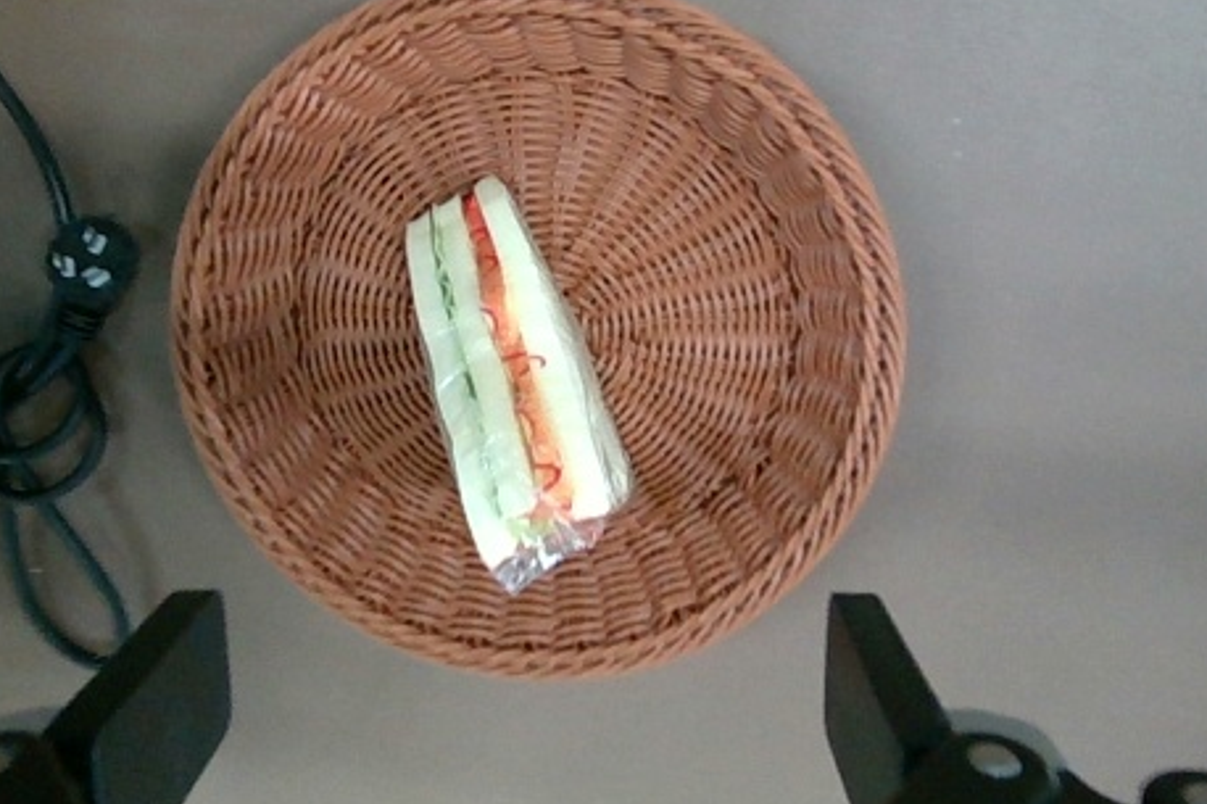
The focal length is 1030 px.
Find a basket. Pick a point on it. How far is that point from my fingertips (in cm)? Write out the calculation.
Where the fingertips would meet: pixel (534, 607), depth ≈ 16.3 cm
Basket: pixel (762, 296), depth ≈ 44.0 cm
Ahead = object depth − fingertip depth = 44.0 − 16.3 = 27.7 cm
Right of the fingertips ≈ 7.8 cm
Down from the fingertips ≈ -4.5 cm
Straight-line distance = √(ahead² + right² + down²) = √(27.7² + 7.8² + (-4.5)²) = 29.1 cm
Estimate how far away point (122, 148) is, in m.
0.449
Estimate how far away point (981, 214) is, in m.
0.443
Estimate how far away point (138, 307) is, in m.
0.466
